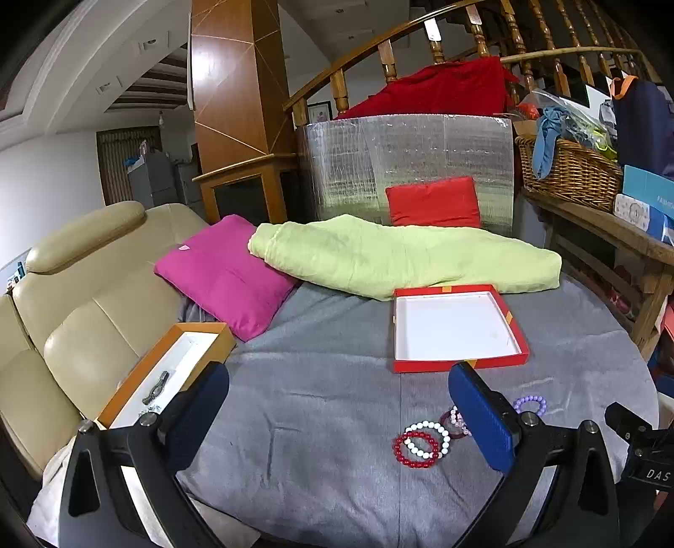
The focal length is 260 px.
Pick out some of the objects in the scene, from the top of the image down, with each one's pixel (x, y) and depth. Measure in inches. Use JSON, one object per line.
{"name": "red cushion", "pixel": [480, 98], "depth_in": 29.6}
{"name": "red cushion", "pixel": [452, 202], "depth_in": 38.2}
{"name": "light green blanket", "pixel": [348, 253], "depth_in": 24.4}
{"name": "magenta pillow", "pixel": [215, 267], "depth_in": 23.2}
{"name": "red box with white interior", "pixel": [437, 329], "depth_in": 18.6}
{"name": "orange box", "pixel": [185, 350], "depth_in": 18.9}

